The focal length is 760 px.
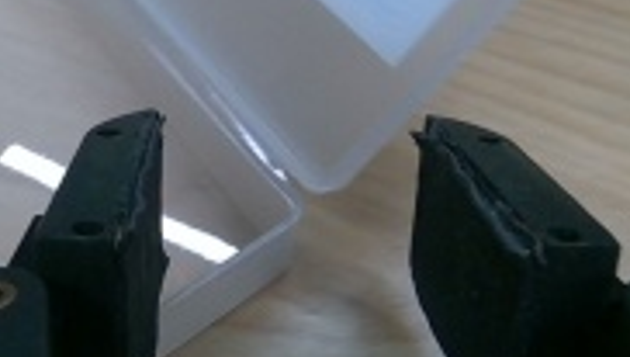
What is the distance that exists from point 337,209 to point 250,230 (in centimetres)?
1.5

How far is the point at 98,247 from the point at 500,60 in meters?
0.100

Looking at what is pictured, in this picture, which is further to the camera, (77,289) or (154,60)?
(154,60)

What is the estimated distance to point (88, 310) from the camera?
0.234ft

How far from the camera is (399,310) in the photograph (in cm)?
12.1

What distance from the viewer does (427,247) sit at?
95 millimetres

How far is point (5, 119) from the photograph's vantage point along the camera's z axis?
0.132 meters

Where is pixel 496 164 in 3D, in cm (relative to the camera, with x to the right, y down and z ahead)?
(2.0, -0.2, 8.7)

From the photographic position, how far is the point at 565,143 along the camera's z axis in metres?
0.139

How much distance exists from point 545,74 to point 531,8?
0.017 metres

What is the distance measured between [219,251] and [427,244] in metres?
0.040

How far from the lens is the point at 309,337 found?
11.7 centimetres

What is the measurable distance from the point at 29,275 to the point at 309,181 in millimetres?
66

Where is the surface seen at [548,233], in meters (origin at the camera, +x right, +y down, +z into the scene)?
(0.022, 0.005, 0.075)

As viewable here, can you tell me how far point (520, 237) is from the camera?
0.076 metres

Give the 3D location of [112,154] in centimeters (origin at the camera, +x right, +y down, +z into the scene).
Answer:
(-2.4, -0.3, 8.6)

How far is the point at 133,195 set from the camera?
0.079m

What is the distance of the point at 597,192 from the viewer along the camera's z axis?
0.442 feet

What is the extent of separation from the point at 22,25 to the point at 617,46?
11.6 cm
